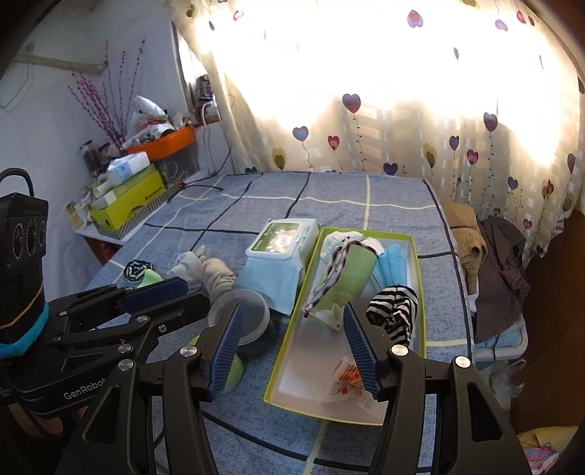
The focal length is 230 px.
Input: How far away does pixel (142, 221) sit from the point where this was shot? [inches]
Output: 24.1
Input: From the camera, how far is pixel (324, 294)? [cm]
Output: 25.8
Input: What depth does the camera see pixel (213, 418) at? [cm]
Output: 19.0
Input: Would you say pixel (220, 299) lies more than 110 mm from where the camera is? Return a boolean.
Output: true
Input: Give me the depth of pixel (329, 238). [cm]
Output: 33.7
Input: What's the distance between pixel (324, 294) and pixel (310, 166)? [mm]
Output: 498
